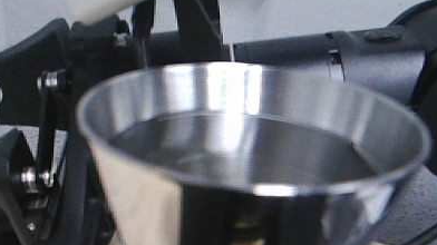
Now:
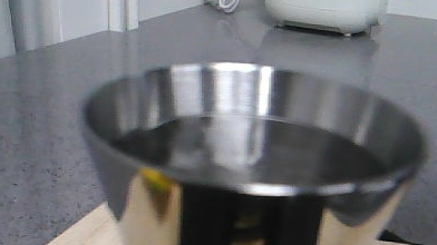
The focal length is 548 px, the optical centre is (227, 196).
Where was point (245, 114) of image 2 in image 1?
moved
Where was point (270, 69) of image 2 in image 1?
moved
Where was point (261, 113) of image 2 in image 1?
moved
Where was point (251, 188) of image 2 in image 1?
moved
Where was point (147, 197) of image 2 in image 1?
moved
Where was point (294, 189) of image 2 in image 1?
moved
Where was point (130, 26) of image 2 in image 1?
out of view
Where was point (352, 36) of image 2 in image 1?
out of view
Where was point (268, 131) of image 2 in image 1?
moved
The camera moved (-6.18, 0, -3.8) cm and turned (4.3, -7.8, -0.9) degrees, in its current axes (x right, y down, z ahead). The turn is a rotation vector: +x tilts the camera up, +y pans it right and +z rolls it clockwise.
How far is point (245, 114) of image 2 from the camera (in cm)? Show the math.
Same point in image 1: it moved, so can't triangulate
Depth ≈ 10.6 cm
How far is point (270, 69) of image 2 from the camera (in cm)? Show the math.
Same point in image 1: it moved, so can't triangulate
Depth ≈ 10.6 cm
